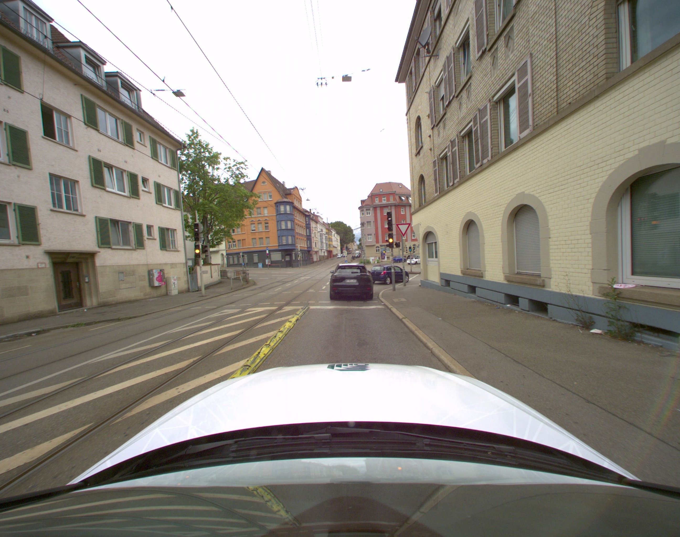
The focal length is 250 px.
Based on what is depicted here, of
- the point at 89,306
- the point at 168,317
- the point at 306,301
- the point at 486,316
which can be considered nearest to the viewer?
the point at 486,316

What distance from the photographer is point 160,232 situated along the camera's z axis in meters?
16.7

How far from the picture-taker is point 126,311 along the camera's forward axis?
10776 mm

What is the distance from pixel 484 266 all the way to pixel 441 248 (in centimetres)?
364

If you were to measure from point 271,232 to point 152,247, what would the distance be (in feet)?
135

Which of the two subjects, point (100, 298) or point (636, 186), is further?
point (100, 298)

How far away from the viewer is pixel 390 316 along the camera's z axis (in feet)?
25.2

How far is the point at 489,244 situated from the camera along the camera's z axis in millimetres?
7752

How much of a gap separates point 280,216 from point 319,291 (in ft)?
146

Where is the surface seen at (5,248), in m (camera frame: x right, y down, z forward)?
(-12.13, -0.64, 9.09)

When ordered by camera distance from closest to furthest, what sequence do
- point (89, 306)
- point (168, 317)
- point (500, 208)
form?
point (500, 208) < point (168, 317) < point (89, 306)

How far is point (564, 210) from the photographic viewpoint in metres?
5.02

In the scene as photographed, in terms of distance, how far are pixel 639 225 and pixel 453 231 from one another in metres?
6.18

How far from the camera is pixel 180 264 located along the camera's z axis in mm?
18594

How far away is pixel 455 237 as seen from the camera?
10018 mm

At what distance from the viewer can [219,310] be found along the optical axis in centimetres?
1000

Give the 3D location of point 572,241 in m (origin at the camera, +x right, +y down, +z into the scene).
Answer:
(4.38, -0.49, 4.91)

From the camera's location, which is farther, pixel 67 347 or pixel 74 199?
pixel 74 199

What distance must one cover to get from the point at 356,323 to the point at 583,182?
5492mm

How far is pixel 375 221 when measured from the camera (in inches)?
2664

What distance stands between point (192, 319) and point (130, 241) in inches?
405

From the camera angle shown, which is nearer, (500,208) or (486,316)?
(486,316)

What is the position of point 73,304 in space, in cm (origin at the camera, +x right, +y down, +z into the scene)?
(-1240, 169, 1162)
